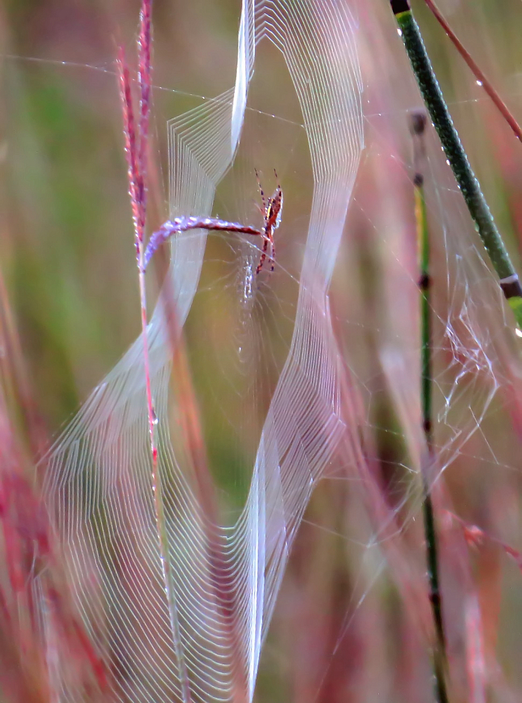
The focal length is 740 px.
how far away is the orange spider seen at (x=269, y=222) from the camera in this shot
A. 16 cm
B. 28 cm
B. 28 cm
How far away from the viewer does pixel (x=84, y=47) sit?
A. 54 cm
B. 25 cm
B. 25 cm
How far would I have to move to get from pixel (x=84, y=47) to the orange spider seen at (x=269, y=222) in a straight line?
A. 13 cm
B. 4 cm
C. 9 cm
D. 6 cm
C. 9 cm
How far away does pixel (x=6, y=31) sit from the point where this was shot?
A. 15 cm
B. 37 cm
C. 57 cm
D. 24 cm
D. 24 cm
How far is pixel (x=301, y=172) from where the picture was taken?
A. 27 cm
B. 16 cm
A. 27 cm
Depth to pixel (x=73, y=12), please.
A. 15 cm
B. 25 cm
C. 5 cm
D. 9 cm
B. 25 cm
